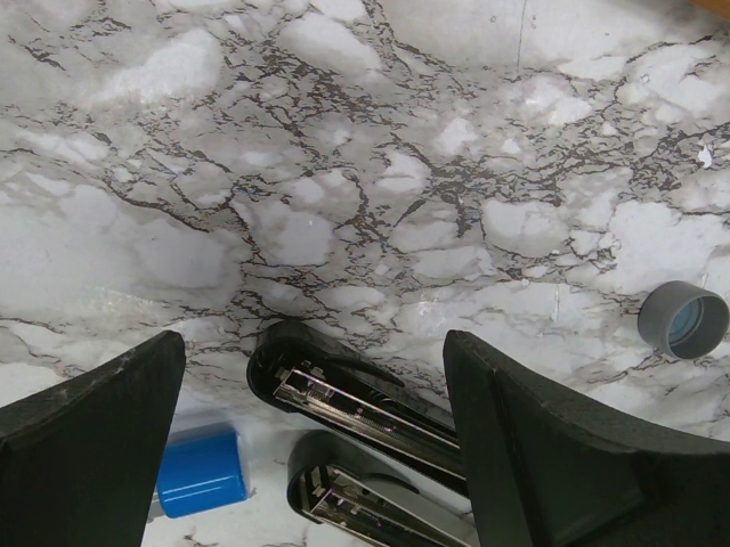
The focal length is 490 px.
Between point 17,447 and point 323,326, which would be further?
point 323,326

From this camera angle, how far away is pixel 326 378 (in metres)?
0.171

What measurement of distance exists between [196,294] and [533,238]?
5.38 inches

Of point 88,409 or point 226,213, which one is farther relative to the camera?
point 226,213

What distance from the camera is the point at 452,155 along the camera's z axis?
18.9 centimetres

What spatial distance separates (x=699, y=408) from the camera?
0.258 m

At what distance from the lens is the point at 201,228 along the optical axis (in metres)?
0.176

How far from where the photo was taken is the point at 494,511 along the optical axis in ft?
0.353

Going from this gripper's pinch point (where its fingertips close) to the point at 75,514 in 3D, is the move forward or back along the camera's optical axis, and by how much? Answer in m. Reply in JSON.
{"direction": "back", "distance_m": 0.067}

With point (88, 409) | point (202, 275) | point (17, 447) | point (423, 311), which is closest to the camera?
point (17, 447)

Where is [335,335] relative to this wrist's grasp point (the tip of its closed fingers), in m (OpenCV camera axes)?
(0.003, 0.005, 0.052)

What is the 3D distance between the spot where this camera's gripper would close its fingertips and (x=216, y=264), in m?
0.058

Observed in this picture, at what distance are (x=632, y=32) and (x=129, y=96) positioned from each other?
18.3 centimetres

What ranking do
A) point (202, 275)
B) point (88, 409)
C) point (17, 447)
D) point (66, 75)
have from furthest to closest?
1. point (202, 275)
2. point (66, 75)
3. point (88, 409)
4. point (17, 447)

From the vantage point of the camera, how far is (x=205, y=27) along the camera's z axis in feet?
0.518

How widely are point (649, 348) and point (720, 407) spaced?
0.207ft

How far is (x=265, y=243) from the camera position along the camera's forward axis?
18.3cm

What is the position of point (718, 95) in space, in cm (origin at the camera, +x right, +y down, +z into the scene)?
(14.2, -7.2, 20.6)

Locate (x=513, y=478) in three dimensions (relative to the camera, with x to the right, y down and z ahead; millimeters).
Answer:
(29, 40, 96)

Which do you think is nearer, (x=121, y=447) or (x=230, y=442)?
(x=121, y=447)

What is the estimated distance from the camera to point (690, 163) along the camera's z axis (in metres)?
0.213

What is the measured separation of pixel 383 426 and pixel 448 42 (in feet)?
0.457

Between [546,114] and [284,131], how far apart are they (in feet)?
0.329

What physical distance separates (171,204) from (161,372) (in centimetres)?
7.0

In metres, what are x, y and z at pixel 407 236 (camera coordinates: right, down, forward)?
(0.016, -0.014, 0.195)

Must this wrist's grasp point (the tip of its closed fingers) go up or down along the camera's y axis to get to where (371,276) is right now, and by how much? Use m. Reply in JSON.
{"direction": "up", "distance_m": 0.019}

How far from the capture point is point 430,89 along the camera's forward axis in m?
0.180
